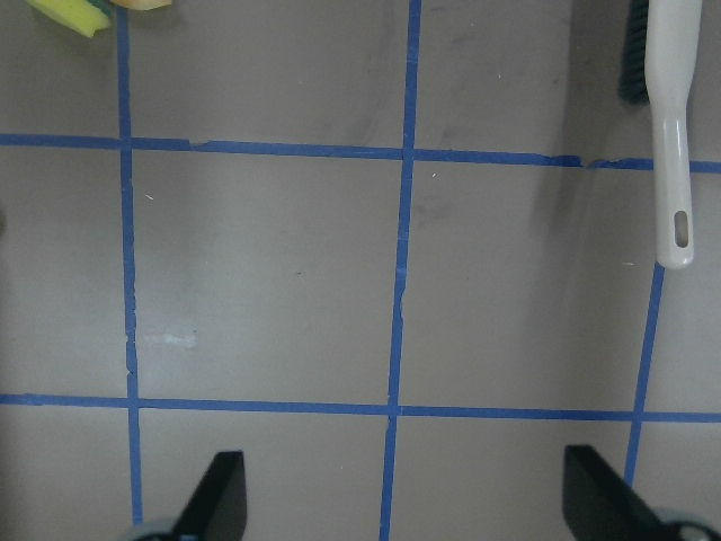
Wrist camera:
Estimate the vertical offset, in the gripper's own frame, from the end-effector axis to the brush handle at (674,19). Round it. 23 cm up
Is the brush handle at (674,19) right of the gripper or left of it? Right
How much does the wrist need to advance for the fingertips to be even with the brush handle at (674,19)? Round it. 25 cm
